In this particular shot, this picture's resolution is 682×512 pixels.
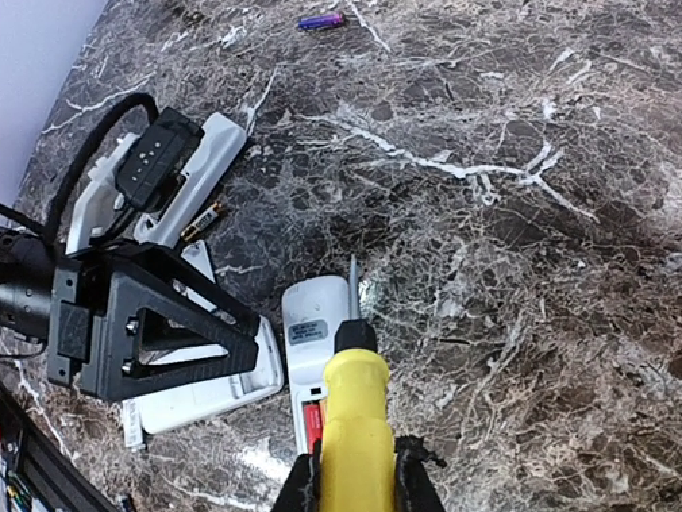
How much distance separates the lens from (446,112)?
0.949 feet

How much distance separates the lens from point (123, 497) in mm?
324

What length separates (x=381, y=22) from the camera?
33.7 centimetres

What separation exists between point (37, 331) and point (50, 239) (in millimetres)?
50

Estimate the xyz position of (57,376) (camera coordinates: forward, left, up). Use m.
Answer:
(0.189, 0.136, -0.059)

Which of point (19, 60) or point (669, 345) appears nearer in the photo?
point (669, 345)

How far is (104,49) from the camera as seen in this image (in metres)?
0.581

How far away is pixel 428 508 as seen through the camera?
7.5 centimetres

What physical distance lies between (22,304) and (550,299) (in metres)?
0.281

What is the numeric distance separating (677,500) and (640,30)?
0.935 feet

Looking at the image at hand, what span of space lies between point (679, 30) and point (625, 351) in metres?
0.214

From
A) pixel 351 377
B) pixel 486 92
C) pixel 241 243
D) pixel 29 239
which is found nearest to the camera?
pixel 351 377

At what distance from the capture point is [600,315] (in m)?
0.215

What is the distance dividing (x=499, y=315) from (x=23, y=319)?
25.8cm

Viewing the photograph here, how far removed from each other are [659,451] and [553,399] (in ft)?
0.217

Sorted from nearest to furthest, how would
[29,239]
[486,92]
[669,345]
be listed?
1. [669,345]
2. [29,239]
3. [486,92]

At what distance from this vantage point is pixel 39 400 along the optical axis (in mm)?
427

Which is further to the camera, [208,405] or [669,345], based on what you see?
[208,405]

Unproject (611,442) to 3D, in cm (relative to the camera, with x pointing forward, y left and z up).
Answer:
(19.5, -13.6, -9.6)

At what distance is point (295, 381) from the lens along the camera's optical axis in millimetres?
265

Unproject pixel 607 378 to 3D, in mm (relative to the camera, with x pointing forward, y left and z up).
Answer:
(205, -136, -64)

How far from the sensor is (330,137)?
12.92 inches

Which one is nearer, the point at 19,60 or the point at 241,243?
the point at 241,243
